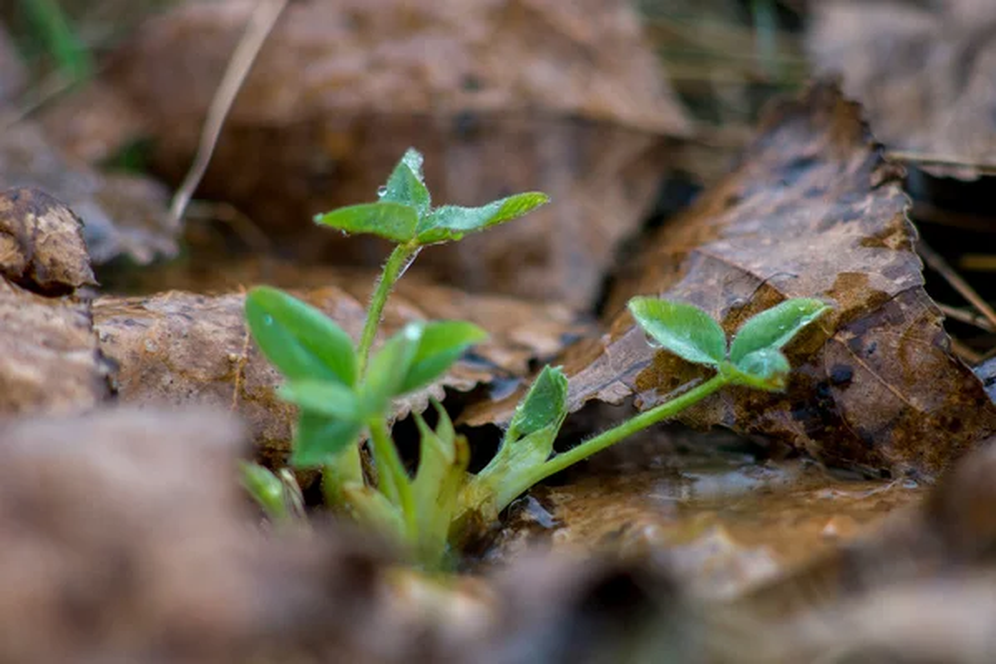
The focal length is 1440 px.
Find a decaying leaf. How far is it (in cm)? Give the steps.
Location: (246, 380)
Opposite edges: (107, 354), (581, 331)
Size in the image = √((581 − 107)² + (354 − 331)²) = 475 px
Real size ≈ 5.5 cm
Distance = focal length × real size ÷ size in the image = 1440 × 5.5 ÷ 475 = 16.7 cm
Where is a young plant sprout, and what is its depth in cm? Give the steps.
Location: (427, 354)
Opposite edges: (288, 399), (825, 309)
Size in the image = √((825 − 288)² + (399 − 309)²) = 544 px
Real size ≈ 5.4 cm
Distance = focal length × real size ÷ size in the image = 1440 × 5.4 ÷ 544 = 14.3 cm
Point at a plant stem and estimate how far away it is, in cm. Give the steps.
Location: (372, 321)
Opposite edges: (336, 503), (399, 244)
Size in the image = √((399 − 336)² + (503 − 244)²) = 267 px
Real size ≈ 2.7 cm
Distance = focal length × real size ÷ size in the image = 1440 × 2.7 ÷ 267 = 14.6 cm
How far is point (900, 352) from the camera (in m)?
0.162
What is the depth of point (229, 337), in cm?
16.9
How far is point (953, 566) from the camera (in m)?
0.117
